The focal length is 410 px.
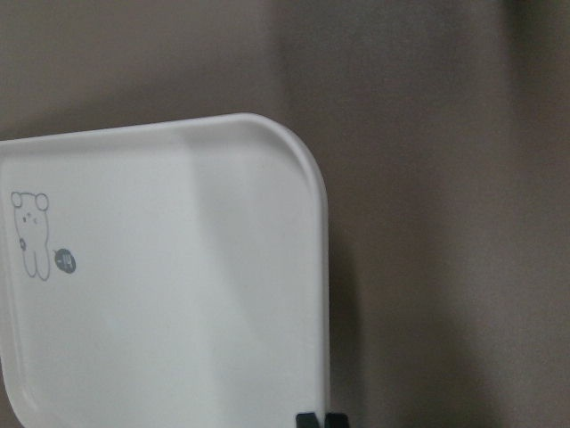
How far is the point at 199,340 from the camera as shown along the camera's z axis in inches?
8.87

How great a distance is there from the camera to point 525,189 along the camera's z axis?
0.743 ft

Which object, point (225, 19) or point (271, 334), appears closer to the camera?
point (271, 334)

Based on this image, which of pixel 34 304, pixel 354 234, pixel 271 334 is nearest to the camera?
pixel 271 334

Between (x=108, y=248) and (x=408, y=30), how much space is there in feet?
0.715

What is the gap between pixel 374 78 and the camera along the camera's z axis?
0.239 meters

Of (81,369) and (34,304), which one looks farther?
(34,304)

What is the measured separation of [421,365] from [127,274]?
190mm

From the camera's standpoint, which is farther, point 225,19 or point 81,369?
point 81,369

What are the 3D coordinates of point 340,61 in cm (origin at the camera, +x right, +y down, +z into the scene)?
(3.2, -8.9, 24.3)

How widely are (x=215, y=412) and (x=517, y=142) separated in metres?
0.222

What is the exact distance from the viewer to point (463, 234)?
0.240 meters

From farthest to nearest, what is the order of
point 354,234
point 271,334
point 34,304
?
point 34,304 > point 354,234 > point 271,334

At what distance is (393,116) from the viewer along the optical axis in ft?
0.787

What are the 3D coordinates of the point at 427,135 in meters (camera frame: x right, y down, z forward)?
(0.081, -0.044, 0.236)

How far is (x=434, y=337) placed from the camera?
255 millimetres

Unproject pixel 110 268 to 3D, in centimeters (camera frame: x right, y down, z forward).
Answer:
(-10.8, 3.4, 25.3)

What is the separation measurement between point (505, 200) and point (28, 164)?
1.048ft

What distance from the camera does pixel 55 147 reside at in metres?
0.281

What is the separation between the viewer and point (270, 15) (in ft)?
0.822

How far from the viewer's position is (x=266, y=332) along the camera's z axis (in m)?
0.209

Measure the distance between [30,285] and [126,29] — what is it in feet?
0.642

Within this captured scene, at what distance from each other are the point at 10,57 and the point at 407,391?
37.5 cm
